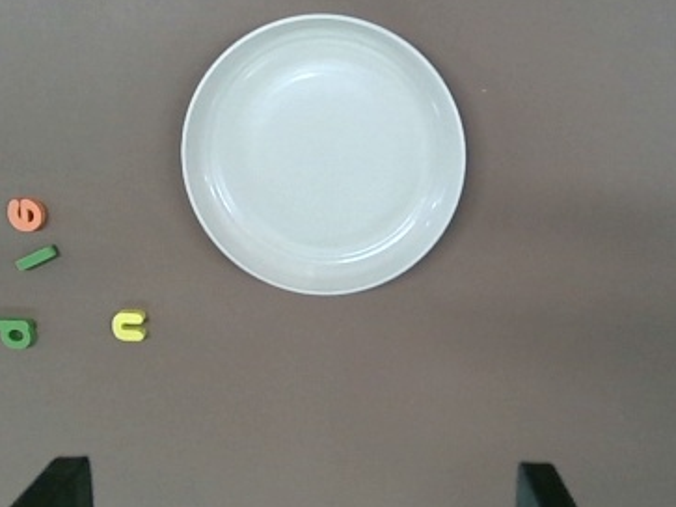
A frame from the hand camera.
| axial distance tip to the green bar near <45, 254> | 0.387 m |
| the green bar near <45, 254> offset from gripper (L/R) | left 0.224 m |
